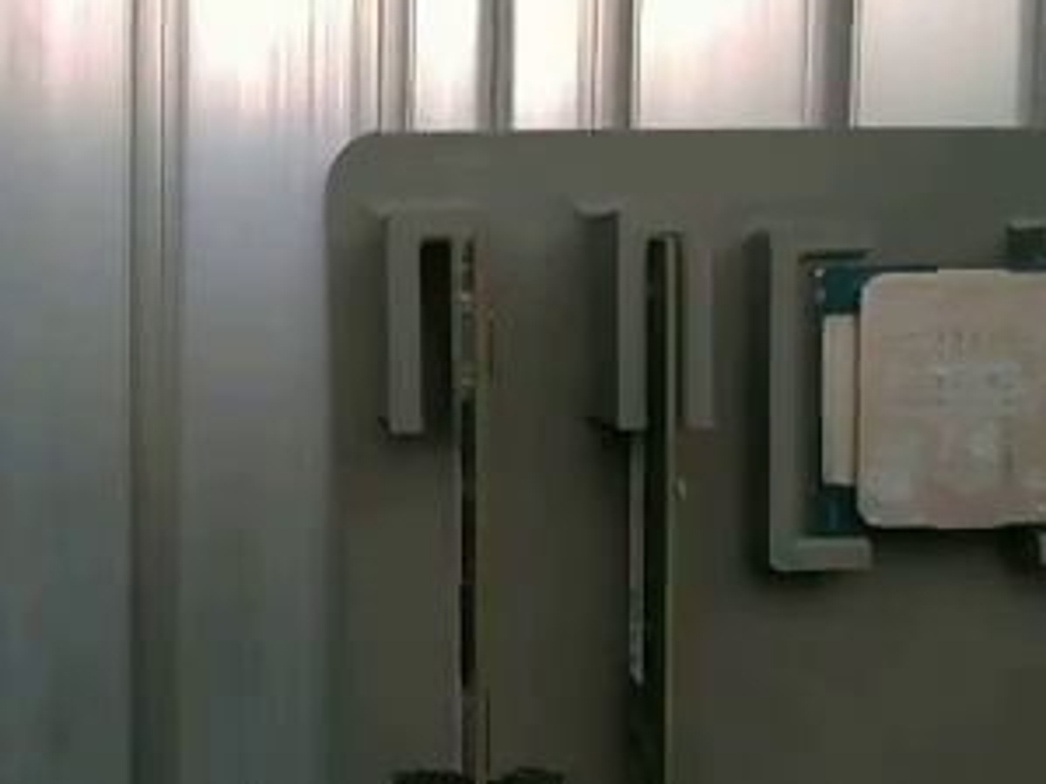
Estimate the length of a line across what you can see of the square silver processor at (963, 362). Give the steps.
True size ~ 4.3 cm
Edges: (963, 271), (963, 526)
Size in the image = 526 - 271 = 255 px
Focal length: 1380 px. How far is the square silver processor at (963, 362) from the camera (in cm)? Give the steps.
Distance = focal length * true size / size in the image = 1380 * 4.3 / 255 = 23.3 cm
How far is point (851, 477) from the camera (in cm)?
23.0
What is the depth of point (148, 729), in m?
0.248
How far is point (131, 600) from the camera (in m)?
0.246
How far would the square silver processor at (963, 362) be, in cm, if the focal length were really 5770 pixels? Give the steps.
Distance = focal length * true size / size in the image = 5770 * 4.3 / 255 = 97.3 cm
